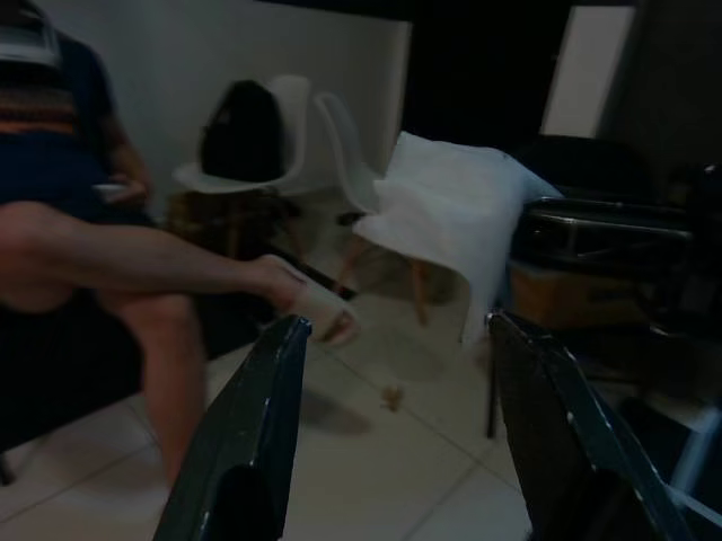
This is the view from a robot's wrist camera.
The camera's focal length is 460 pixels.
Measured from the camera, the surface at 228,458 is 6.7cm away.
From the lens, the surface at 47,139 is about 94.1cm away.
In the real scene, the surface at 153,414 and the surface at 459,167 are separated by 82.9cm, point to point.
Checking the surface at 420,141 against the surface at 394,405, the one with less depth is the surface at 420,141.
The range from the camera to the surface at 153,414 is 82.1cm.
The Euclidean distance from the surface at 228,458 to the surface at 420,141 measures 14.3cm.
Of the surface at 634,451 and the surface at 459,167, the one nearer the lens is the surface at 634,451.
